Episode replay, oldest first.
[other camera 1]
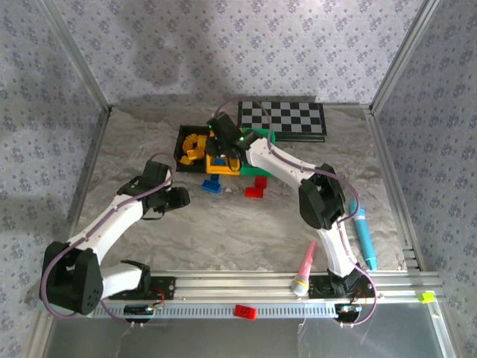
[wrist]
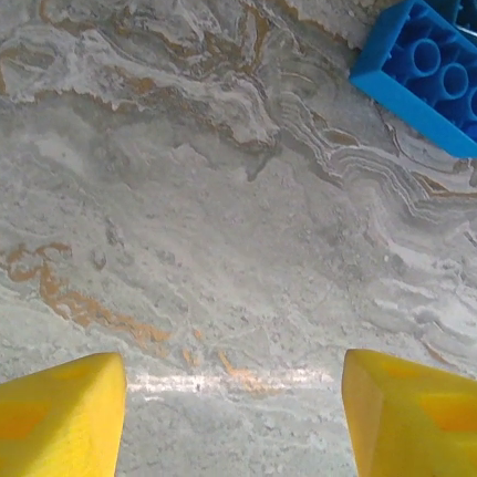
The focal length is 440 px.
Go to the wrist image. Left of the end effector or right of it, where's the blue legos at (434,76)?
right
